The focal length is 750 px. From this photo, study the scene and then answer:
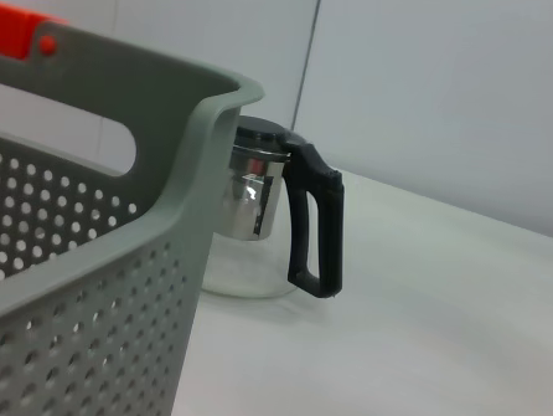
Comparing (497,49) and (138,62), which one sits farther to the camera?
(497,49)

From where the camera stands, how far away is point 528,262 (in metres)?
0.775

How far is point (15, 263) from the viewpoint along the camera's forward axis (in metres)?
0.393

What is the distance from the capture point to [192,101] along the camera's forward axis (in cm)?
33.1

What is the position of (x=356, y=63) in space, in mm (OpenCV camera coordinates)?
(100, -180, 933)

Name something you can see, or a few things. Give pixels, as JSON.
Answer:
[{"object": "glass pitcher", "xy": [264, 212]}]

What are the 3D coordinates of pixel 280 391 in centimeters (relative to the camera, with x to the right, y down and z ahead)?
(0.3, 11.1, 46.0)

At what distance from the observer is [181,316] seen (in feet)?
1.003

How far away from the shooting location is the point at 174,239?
27.1 cm

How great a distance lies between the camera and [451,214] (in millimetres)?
886

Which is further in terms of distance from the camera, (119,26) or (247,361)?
(119,26)

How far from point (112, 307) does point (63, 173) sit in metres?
0.147

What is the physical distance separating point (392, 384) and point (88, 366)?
0.295m

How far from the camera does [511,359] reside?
56.2cm

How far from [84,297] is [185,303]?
8.6 cm

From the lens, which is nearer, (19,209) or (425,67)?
(19,209)

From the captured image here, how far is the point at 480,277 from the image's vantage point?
0.708 m

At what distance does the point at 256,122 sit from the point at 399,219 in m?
0.312
